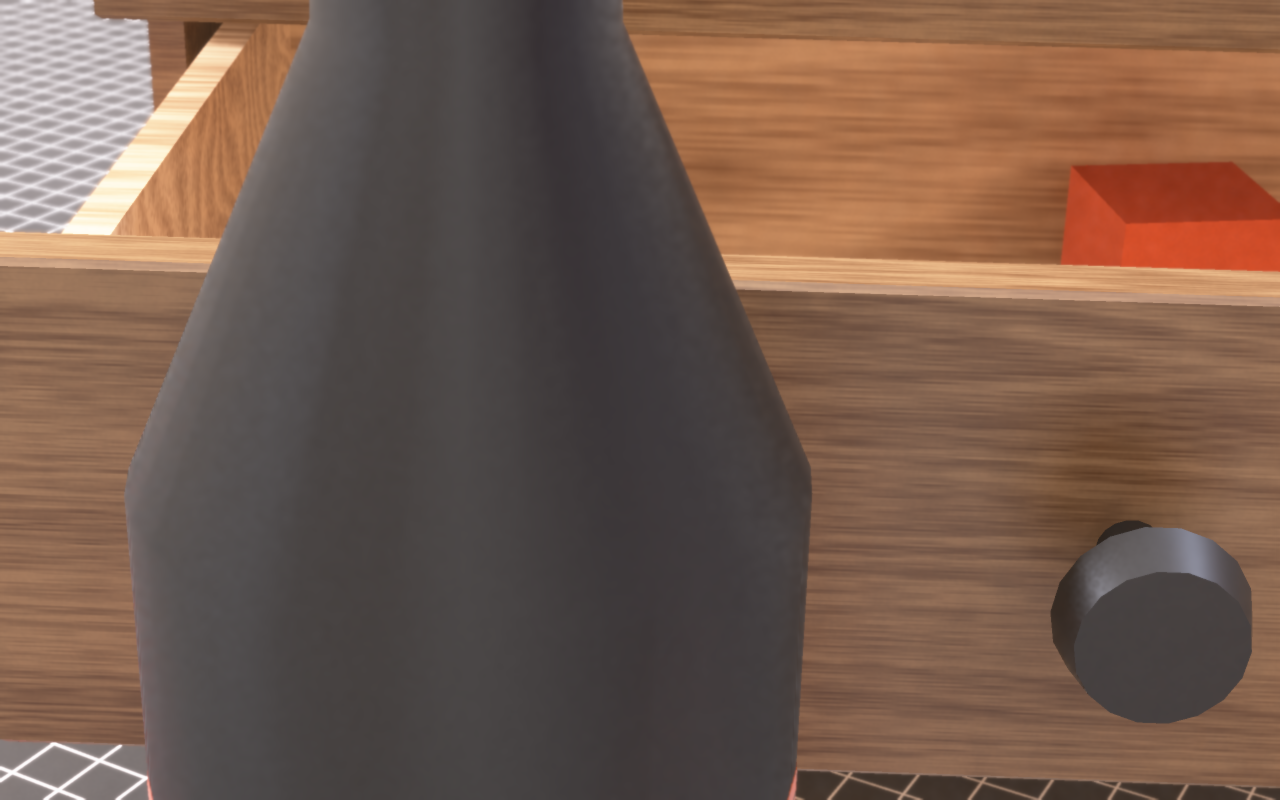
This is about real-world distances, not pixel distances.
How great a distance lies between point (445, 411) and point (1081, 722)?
16.0 cm

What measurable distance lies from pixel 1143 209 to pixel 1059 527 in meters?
0.160

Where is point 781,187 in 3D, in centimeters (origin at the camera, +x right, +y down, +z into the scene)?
(3.4, -5.0, 53.5)

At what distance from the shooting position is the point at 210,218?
44.5 cm

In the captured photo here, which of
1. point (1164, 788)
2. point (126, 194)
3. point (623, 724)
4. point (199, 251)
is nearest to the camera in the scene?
point (623, 724)

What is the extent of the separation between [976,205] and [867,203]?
26 millimetres

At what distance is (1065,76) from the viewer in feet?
1.711

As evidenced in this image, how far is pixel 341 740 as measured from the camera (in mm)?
224

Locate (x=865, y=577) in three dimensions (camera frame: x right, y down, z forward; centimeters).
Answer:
(3.3, 2.6, 33.4)

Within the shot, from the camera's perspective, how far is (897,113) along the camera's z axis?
52.7 cm

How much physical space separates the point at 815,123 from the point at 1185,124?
8.6 centimetres

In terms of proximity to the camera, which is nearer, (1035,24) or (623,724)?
(623,724)

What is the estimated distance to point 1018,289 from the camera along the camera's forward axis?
0.315 meters

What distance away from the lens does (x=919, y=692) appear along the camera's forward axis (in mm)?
342

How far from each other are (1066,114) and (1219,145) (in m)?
0.037

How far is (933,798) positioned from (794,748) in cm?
27.0

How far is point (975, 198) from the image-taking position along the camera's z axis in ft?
1.754

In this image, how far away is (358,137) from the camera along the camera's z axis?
21.8cm

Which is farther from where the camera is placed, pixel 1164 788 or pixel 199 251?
pixel 1164 788

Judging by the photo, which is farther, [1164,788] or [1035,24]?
[1164,788]

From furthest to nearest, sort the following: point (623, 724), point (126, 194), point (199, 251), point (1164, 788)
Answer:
1. point (1164, 788)
2. point (126, 194)
3. point (199, 251)
4. point (623, 724)

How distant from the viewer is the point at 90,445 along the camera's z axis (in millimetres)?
329

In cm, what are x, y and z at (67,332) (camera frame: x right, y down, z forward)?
(-8.2, -1.0, 32.2)
